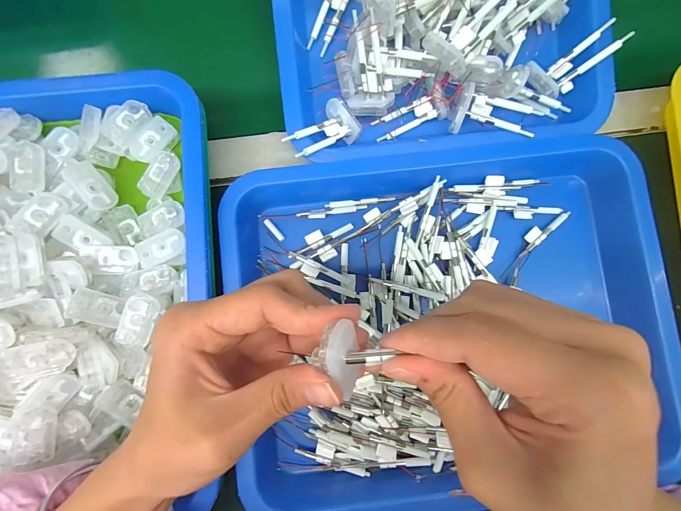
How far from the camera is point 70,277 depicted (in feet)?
0.717

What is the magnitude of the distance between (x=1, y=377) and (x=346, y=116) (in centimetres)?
29.7

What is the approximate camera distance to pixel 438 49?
8.82 inches

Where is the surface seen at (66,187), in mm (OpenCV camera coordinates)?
(-204, -50, 236)

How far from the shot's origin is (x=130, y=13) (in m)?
0.478

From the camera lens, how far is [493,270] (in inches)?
10.46

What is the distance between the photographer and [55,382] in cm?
21.2

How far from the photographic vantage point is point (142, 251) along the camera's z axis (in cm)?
23.8

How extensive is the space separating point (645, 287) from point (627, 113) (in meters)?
0.158

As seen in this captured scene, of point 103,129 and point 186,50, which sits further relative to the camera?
point 186,50

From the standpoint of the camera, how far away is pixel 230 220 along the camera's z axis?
0.245 m

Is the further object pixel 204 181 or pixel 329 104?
pixel 329 104

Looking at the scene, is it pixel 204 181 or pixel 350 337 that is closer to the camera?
pixel 350 337

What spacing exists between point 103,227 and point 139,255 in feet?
0.122

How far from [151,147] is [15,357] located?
0.541 ft

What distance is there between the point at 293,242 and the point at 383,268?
79 millimetres

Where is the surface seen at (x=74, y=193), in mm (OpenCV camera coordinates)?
(-198, -46, 237)

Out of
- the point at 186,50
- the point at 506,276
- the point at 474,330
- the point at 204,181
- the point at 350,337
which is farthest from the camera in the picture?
the point at 186,50

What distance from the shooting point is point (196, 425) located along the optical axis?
12.0 cm

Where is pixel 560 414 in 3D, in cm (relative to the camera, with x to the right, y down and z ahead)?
(6.3, 4.5, 9.1)

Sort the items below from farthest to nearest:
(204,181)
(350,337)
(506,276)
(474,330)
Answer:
(506,276) > (204,181) > (350,337) > (474,330)

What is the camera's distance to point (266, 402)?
124mm

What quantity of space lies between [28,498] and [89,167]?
0.695 ft
